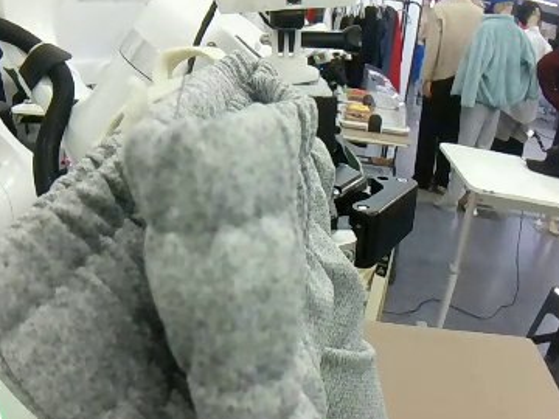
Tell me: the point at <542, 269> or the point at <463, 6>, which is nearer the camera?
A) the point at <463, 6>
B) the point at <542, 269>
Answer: B
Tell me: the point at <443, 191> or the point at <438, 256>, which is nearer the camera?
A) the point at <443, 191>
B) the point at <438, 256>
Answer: B
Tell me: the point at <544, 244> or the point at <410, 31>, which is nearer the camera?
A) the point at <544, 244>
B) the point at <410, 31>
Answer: A
